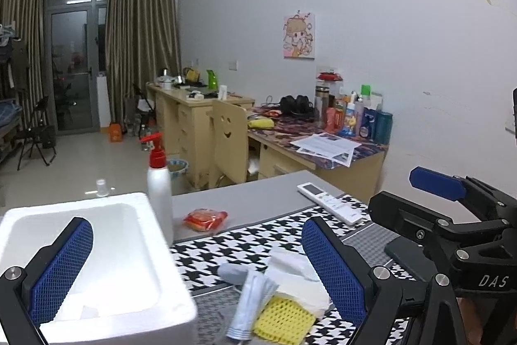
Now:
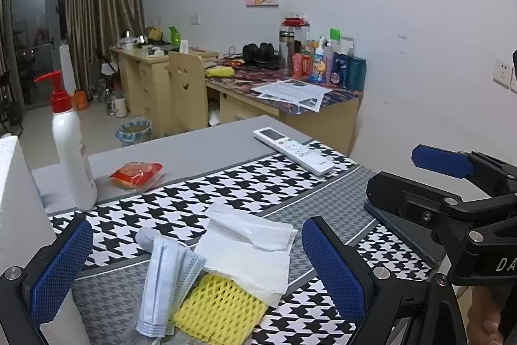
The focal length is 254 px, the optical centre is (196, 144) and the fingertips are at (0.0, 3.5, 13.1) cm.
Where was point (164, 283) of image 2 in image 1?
[253, 300]
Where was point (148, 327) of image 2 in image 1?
[239, 333]
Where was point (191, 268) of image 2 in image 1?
[269, 290]
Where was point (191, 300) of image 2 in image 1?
[264, 314]
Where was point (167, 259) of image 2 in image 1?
[256, 284]
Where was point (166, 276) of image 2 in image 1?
[255, 296]
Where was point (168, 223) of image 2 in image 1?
[237, 260]
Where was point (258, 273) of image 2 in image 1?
[309, 295]
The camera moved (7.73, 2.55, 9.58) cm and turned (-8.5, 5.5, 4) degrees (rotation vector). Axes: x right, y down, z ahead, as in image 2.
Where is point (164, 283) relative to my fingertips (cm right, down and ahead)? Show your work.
Match in image 1: (253, 300)
Lens distortion: too large to triangulate
Estimated depth ≈ 18.1 cm
Right of the camera ≈ -2.6 cm
Down from the camera ≈ 11.2 cm
Offset = (right, down, depth) - fingertips = (-2.6, 11.2, 18.1) - (0.0, 3.5, 13.1) = (-2.6, 7.7, 5.0) cm
If I closed now, would that point be between the fingertips? no
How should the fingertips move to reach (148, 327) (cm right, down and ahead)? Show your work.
Match in image 1: (239, 333)
Lens distortion: too large to triangulate
Estimated depth ≈ 16.6 cm
Right of the camera ≈ -3.9 cm
Down from the camera ≈ 15.0 cm
Offset = (right, down, depth) - fingertips = (-3.9, 15.0, 16.6) - (0.0, 3.5, 13.1) = (-3.9, 11.5, 3.5) cm
If I closed now, would that point be between the fingertips? no
